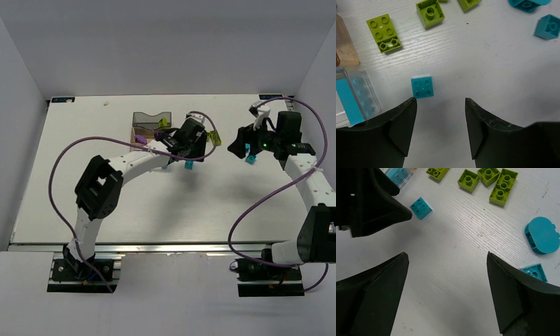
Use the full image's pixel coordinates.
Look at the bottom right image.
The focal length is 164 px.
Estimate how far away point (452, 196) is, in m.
0.345
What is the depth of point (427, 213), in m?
0.345
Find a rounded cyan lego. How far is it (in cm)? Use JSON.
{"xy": [543, 236], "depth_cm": 26.8}
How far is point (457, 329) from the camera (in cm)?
29.9
